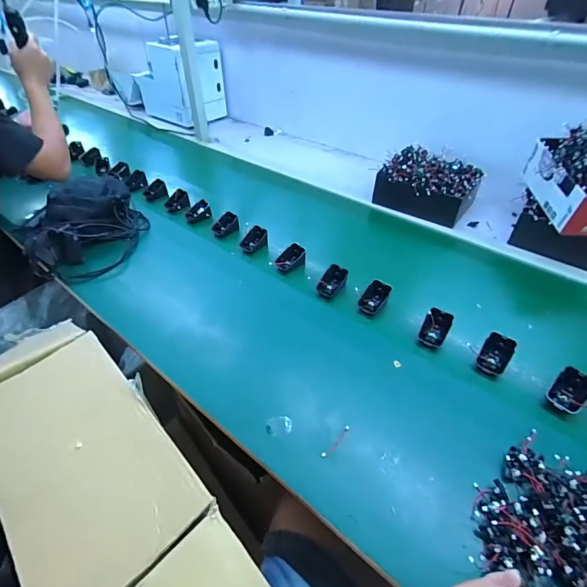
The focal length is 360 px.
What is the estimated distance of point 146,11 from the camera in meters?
1.42

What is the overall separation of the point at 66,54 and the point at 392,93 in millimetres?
1831

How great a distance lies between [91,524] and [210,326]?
0.38m

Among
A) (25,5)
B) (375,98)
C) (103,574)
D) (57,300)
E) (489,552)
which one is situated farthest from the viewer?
(25,5)

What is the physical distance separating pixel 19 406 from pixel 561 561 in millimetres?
674

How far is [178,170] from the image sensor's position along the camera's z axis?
1.62 m

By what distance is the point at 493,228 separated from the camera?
0.93 m

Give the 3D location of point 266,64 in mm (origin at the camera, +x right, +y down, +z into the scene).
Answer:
(-107, -904, 1409)

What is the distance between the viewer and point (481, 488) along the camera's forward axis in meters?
0.46

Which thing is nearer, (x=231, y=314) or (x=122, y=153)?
(x=231, y=314)

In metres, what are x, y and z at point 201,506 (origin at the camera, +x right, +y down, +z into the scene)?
(-0.101, 0.232, 0.388)

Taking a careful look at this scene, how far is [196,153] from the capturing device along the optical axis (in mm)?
1479

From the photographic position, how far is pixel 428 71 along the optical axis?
3.697ft

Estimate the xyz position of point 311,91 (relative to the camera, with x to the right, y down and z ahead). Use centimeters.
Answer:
(6.9, -78.9, 138.8)

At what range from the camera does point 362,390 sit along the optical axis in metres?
0.60

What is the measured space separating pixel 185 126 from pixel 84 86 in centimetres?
97.5

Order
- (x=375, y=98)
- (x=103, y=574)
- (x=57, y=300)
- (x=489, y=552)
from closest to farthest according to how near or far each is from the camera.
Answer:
(x=103, y=574)
(x=489, y=552)
(x=57, y=300)
(x=375, y=98)

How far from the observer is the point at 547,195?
79.3 centimetres

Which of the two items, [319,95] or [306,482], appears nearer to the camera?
[306,482]

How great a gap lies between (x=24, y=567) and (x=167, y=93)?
154.0 cm

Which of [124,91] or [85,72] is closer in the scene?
[124,91]

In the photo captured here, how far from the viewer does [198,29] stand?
1.36 m

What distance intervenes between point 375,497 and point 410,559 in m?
0.07
